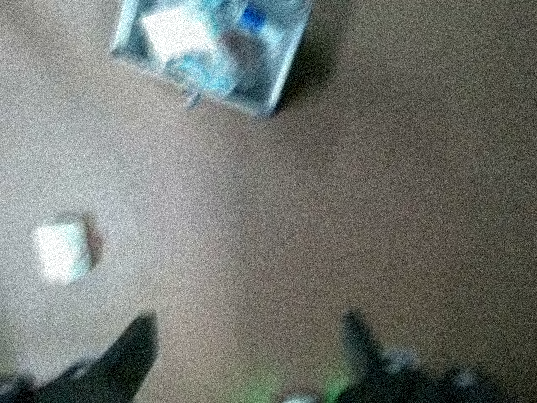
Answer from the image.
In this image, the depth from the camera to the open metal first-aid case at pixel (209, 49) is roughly 51.5 centimetres.
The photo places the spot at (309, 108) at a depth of 59.3 centimetres.
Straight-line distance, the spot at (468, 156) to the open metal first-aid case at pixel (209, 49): 50.4 centimetres.
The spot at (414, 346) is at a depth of 68.9 centimetres.
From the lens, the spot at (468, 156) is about 60.6 centimetres away.
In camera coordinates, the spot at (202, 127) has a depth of 60.2 centimetres.
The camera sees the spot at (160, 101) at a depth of 59.3 centimetres.
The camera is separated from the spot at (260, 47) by 55.5 centimetres.
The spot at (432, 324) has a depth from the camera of 67.8 centimetres.
